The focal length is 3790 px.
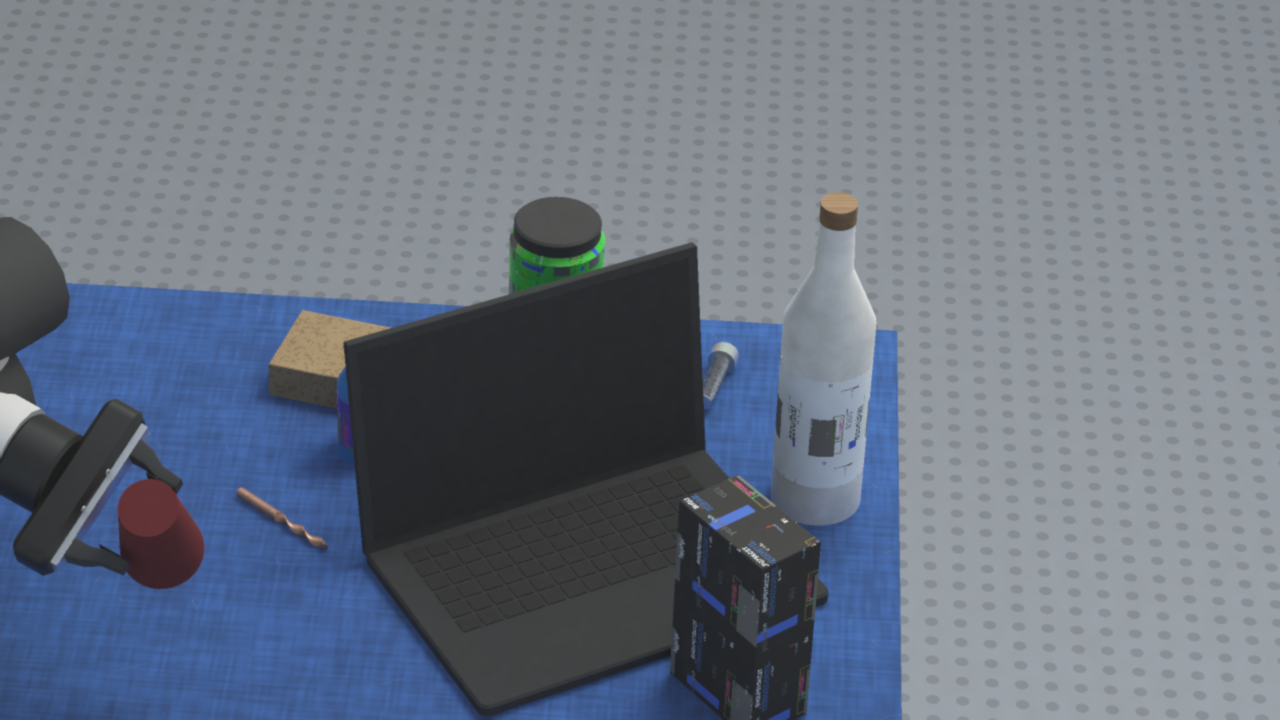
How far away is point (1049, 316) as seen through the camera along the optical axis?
16.480 ft

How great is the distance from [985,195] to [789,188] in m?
0.27

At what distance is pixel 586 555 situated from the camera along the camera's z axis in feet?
10.21

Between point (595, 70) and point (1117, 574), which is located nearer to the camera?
point (1117, 574)

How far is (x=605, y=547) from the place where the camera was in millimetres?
3123

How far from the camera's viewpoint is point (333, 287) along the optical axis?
197.51 inches

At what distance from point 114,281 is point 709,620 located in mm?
2222

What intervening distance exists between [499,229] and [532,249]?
6.184ft

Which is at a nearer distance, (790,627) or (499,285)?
(790,627)

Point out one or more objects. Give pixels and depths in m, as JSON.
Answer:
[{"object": "bottle", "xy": [825, 379], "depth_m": 3.084}, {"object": "cup", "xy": [158, 535], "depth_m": 2.824}]

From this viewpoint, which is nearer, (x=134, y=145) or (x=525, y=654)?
(x=525, y=654)

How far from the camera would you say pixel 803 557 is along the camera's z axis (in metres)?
2.88

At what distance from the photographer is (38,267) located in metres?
2.88

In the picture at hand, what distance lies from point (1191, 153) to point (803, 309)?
7.830ft

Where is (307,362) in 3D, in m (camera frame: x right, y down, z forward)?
(-0.287, 0.002, 3.274)

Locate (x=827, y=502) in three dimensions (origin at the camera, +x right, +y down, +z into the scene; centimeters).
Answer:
(15.6, 11.9, 316.1)

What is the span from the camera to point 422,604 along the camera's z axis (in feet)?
10.03

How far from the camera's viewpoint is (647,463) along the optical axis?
10.527 ft
